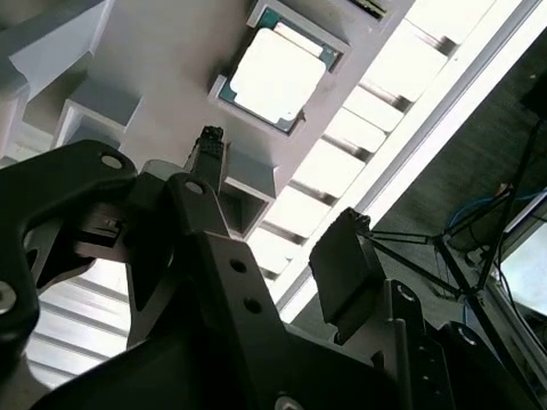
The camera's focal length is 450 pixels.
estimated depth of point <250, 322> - 75 millimeters
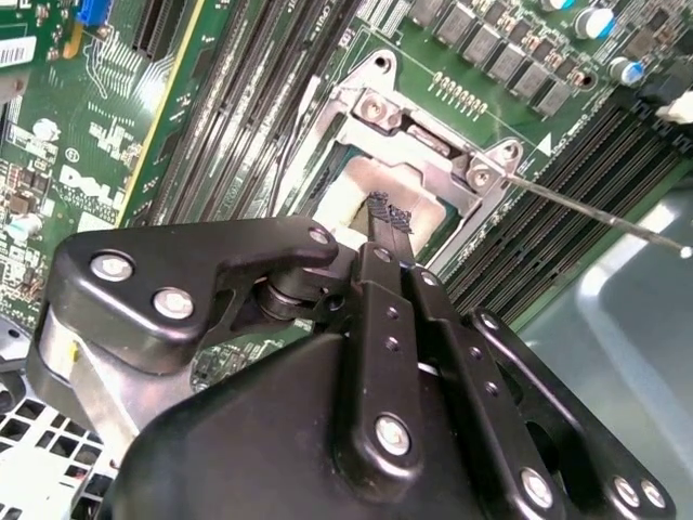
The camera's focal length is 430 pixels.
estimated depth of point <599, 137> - 151 millimeters
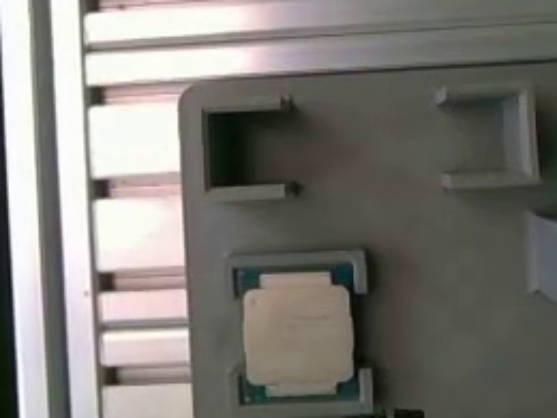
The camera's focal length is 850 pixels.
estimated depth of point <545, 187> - 346 millimeters
